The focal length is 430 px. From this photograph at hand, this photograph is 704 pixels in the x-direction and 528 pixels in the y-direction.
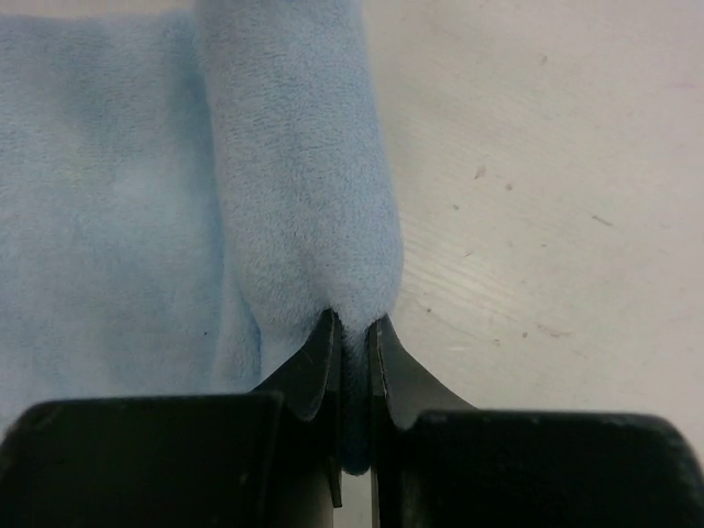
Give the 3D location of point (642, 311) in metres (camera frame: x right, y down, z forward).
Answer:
(0.134, 0.019, 0.203)

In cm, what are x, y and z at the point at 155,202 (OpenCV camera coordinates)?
(-8.3, -2.8, 17.4)

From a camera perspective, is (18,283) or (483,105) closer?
(18,283)

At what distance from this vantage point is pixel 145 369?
173mm

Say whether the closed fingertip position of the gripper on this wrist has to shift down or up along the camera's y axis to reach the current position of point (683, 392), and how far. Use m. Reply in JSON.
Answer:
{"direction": "down", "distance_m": 0.039}

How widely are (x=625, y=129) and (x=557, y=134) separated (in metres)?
0.036

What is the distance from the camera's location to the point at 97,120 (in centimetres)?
17.5

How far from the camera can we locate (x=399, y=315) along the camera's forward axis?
7.57 inches

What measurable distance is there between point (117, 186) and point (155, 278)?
0.134ft

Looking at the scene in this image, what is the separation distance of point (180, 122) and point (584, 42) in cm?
19.3

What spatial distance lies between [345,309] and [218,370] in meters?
0.069

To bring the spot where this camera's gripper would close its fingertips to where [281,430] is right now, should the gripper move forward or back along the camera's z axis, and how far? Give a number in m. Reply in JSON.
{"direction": "back", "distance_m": 0.110}

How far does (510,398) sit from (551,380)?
2.1 cm

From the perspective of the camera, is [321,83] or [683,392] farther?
[683,392]

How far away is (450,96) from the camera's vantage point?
0.658ft

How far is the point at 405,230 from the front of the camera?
7.67 inches

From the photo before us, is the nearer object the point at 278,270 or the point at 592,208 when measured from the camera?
the point at 278,270

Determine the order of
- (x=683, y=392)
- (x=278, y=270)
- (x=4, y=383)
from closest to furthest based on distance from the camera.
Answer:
1. (x=278, y=270)
2. (x=4, y=383)
3. (x=683, y=392)

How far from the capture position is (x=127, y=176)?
0.174 m

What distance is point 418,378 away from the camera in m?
0.089

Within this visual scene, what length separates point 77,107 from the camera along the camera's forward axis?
0.175m

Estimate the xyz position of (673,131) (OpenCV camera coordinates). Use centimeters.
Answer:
(15.4, -6.9, 21.0)

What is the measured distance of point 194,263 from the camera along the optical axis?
0.174m

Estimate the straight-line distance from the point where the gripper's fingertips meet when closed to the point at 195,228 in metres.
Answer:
0.079

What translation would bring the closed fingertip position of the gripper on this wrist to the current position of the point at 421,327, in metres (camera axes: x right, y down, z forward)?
(0.028, 0.007, 0.043)

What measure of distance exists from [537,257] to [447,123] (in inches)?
2.95

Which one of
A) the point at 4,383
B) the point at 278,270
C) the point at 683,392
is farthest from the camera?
the point at 683,392
